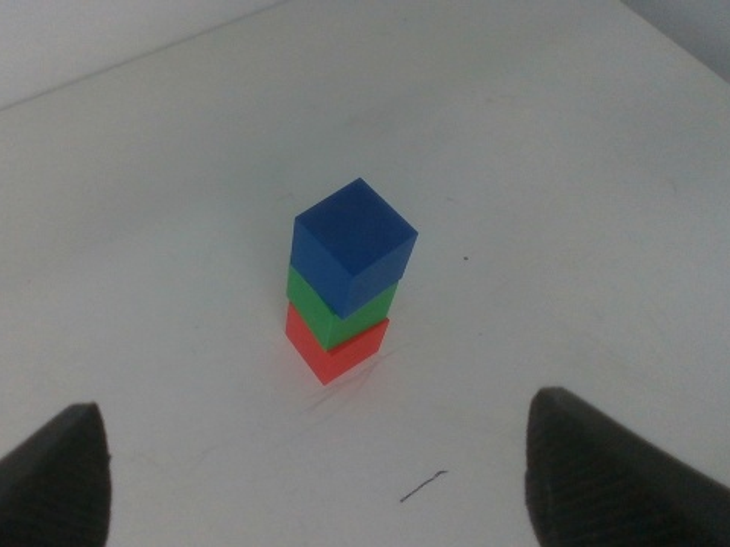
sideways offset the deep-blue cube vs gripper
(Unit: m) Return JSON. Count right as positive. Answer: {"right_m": 0.025}
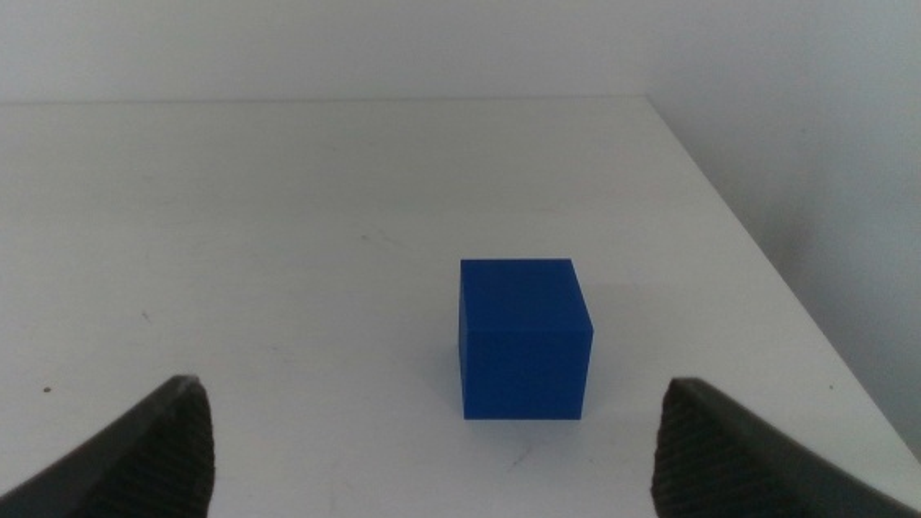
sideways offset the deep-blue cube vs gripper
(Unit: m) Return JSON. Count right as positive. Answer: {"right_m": 0.045}
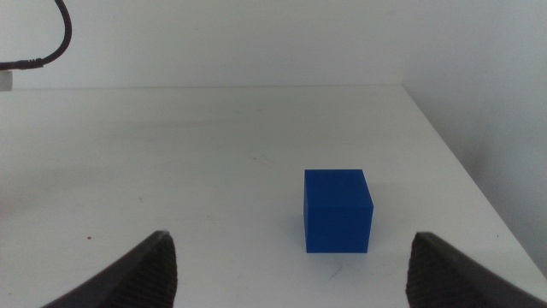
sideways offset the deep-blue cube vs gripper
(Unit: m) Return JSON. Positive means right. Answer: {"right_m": 0.044}
